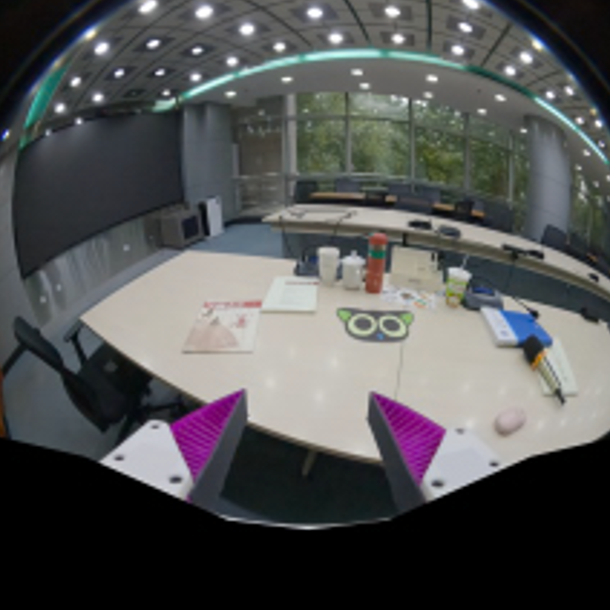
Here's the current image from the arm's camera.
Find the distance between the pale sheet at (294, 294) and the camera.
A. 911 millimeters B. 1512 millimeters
A
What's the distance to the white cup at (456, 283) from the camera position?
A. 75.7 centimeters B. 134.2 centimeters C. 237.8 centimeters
A
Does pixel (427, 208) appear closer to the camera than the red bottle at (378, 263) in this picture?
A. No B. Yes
A
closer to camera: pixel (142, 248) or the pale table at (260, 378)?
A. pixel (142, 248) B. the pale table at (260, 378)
B
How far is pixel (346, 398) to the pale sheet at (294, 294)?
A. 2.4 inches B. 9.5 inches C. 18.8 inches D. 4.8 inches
C
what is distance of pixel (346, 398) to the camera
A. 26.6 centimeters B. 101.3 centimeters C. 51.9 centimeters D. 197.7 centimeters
C
